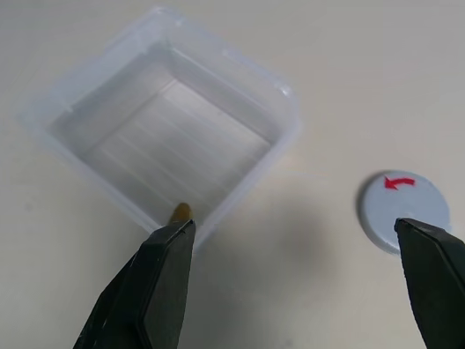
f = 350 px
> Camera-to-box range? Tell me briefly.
Approximately 0.217 m.
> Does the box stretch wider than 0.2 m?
No
